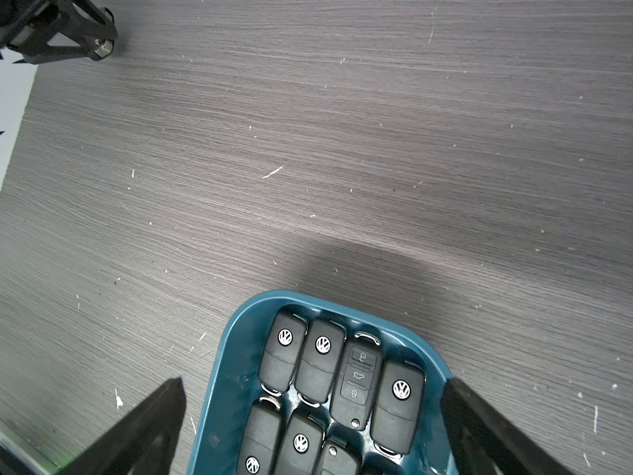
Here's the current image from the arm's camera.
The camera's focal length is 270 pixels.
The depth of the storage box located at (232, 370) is 21 centimeters.
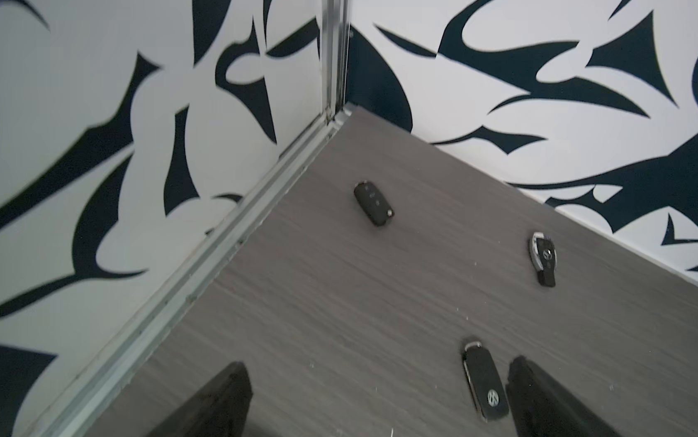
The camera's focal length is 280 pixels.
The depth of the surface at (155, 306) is 32 centimeters.
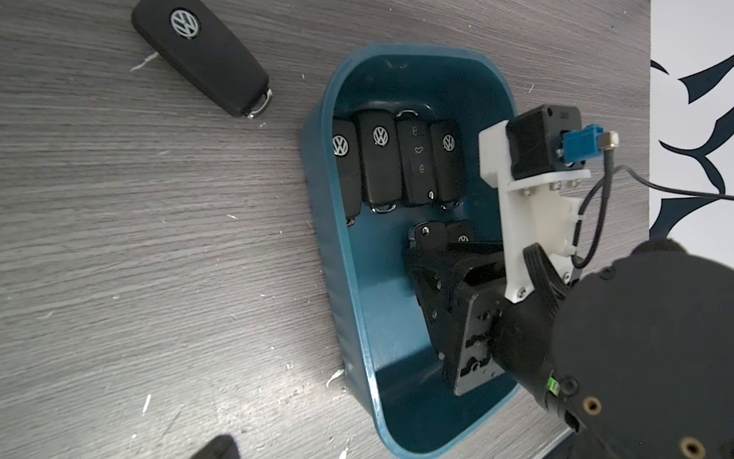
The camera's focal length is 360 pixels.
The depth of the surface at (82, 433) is 19 centimeters.
